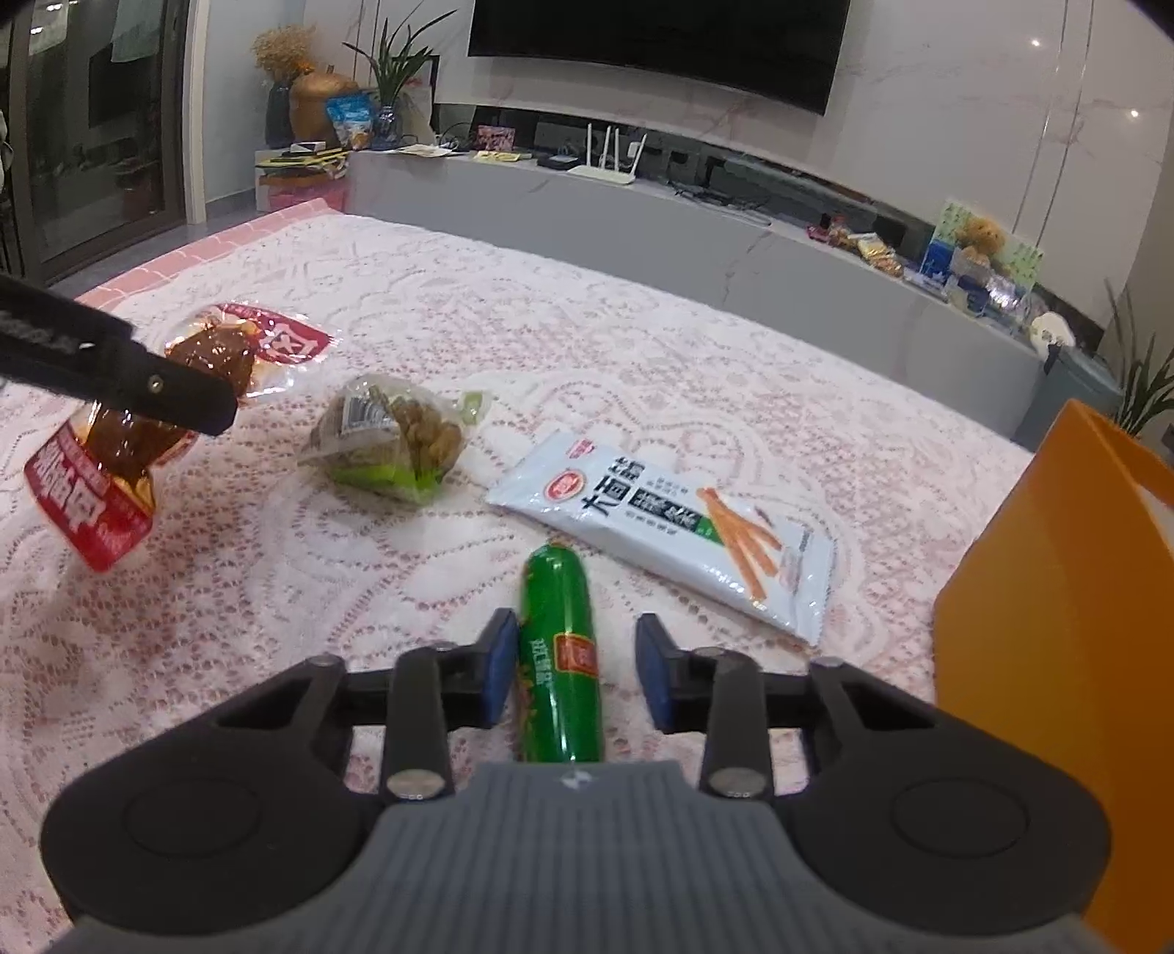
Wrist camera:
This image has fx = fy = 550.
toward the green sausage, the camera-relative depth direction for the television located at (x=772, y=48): closer
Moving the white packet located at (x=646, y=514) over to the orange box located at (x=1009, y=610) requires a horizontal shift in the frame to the right.
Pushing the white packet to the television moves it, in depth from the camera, farther
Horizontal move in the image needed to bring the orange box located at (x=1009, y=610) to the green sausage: left.
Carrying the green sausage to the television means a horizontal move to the right in the frame.
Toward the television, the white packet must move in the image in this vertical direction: up.
